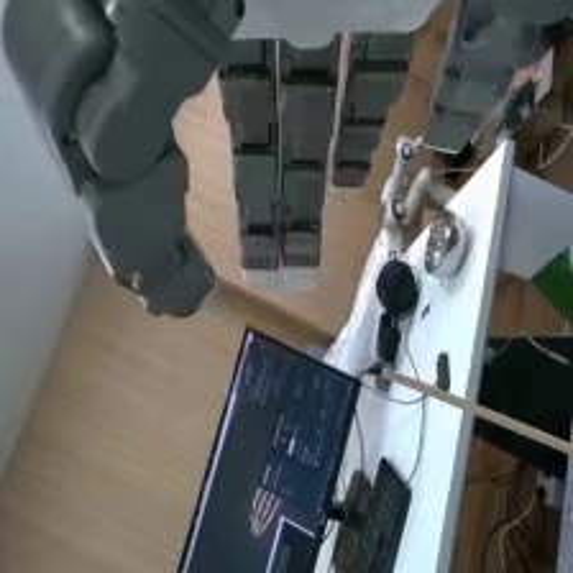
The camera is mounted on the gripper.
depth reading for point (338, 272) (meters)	2.70
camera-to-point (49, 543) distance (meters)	2.36
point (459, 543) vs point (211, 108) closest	point (459, 543)
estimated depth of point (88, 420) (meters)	2.50
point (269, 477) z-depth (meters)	0.89
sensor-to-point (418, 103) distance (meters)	3.09
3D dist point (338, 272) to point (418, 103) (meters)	1.43
